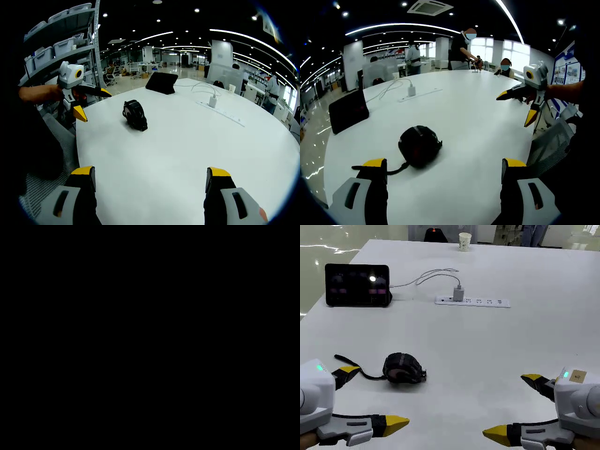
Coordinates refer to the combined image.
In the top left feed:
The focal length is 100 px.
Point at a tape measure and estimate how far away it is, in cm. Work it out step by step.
Pixel: (135, 115)
Opposite edges: (129, 100), (139, 129)
Span in the image = √((139 - 129)² + (129 - 100)²) = 31 px
Real span ≈ 10.3 cm
Depth = focal length × real span / span in the image = 100 × 10.3 / 31 = 33.2 cm
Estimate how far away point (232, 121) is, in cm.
33.3
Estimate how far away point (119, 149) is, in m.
0.265
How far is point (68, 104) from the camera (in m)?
0.186
